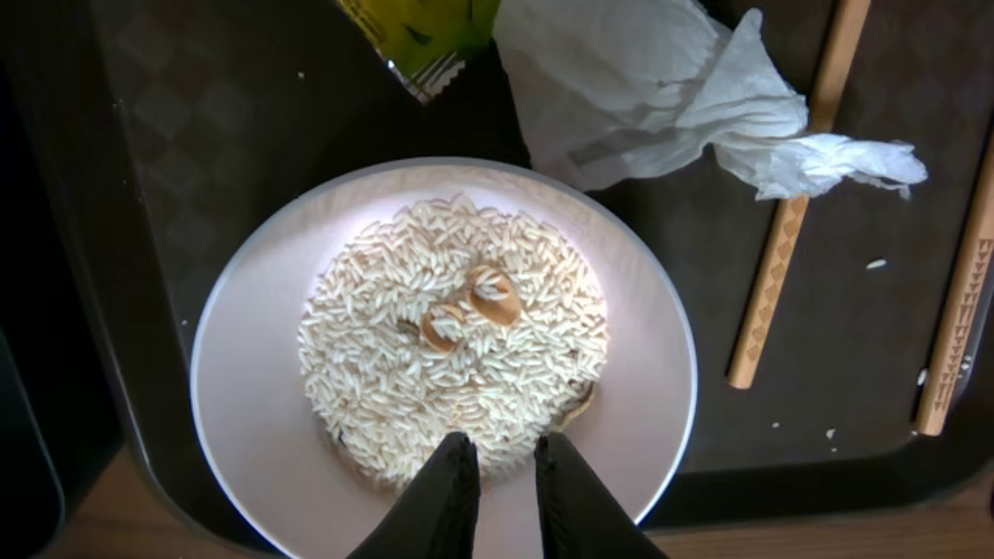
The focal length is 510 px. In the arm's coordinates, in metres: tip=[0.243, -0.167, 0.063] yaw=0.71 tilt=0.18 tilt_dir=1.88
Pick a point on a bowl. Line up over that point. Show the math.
Bowl: at (316, 511)
Spot straight below the gripper: (483, 340)
Offset right in the image ≈ -0.048 m
Offset up in the image ≈ -0.043 m
Image right, in the arm's axes = (cos(yaw), sin(yaw)) = (cos(0.71), sin(0.71)) = (0.758, 0.652)
Image up, in the arm's axes = (-sin(yaw), cos(yaw)) = (-0.652, 0.758)
Move = offset right · image right + offset up · image up = -0.048 · (0.758, 0.652) + (-0.043) · (-0.652, 0.758) = (-0.008, -0.064) m
New position = tip + move = (0.243, -0.167) + (-0.008, -0.064) = (0.235, -0.231) m
Distance to move = √((-0.008)² + (-0.064)²) = 0.064 m
Lined up already (within 0.02 m)? 0.064 ≥ 0.02, so no
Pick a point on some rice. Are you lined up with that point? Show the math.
Rice: at (398, 393)
Spot straight below the gripper: (483, 340)
Offset right in the image ≈ -0.025 m
Offset up in the image ≈ -0.014 m
Image right, in the arm's axes = (cos(yaw), sin(yaw)) = (cos(0.71), sin(0.71)) = (0.758, 0.652)
Image up, in the arm's axes = (-sin(yaw), cos(yaw)) = (-0.652, 0.758)
Move = offset right · image right + offset up · image up = -0.025 · (0.758, 0.652) + (-0.014) · (-0.652, 0.758) = (-0.010, -0.027) m
New position = tip + move = (0.243, -0.167) + (-0.010, -0.027) = (0.233, -0.194) m
Distance to move = √((-0.010)² + (-0.027)²) = 0.029 m
Lined up (within 0.02 m)? 0.029 ≥ 0.02, so no
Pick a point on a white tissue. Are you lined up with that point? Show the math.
White tissue: at (643, 84)
Spot straight below the gripper: (483, 340)
Offset right in the image ≈ 0.040 m
Offset up in the image ≈ 0.071 m
Image right, in the arm's axes = (cos(yaw), sin(yaw)) = (cos(0.71), sin(0.71)) = (0.758, 0.652)
Image up, in the arm's axes = (-sin(yaw), cos(yaw)) = (-0.652, 0.758)
Move = offset right · image right + offset up · image up = 0.040 · (0.758, 0.652) + 0.071 · (-0.652, 0.758) = (-0.016, 0.080) m
New position = tip + move = (0.243, -0.167) + (-0.016, 0.080) = (0.227, -0.087) m
Distance to move = √((-0.016)² + 0.080²) = 0.082 m
Lined up (within 0.02 m)? 0.082 ≥ 0.02, so no
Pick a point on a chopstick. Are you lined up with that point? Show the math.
Chopstick: at (792, 208)
Spot straight below the gripper: (483, 340)
Offset right in the image ≈ 0.095 m
Offset up in the image ≈ 0.038 m
Image right, in the arm's axes = (cos(yaw), sin(yaw)) = (cos(0.71), sin(0.71)) = (0.758, 0.652)
Image up, in the arm's axes = (-sin(yaw), cos(yaw)) = (-0.652, 0.758)
Move = offset right · image right + offset up · image up = 0.095 · (0.758, 0.652) + 0.038 · (-0.652, 0.758) = (0.047, 0.091) m
New position = tip + move = (0.243, -0.167) + (0.047, 0.091) = (0.290, -0.076) m
Distance to move = √(0.047² + 0.091²) = 0.102 m
Lined up (within 0.02 m)? 0.102 ≥ 0.02, so no
